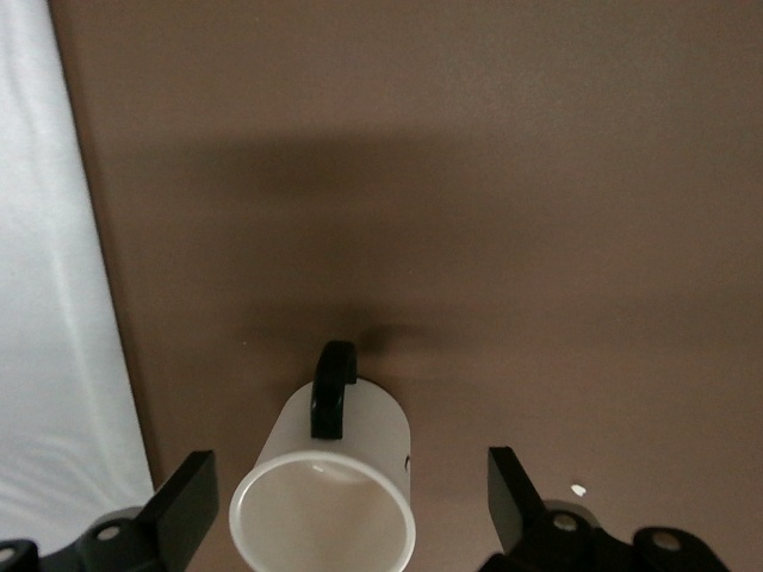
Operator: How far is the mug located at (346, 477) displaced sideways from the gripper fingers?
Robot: From here, 1.4 centimeters to the left.
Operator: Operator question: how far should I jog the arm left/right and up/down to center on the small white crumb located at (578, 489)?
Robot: About 14.8 centimeters to the right and 9.8 centimeters down.
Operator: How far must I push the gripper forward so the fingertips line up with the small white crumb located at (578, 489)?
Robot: 14.4 centimeters forward.
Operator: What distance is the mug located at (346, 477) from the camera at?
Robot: About 32.0 centimeters.
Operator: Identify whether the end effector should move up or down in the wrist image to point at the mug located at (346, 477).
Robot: Should be down.
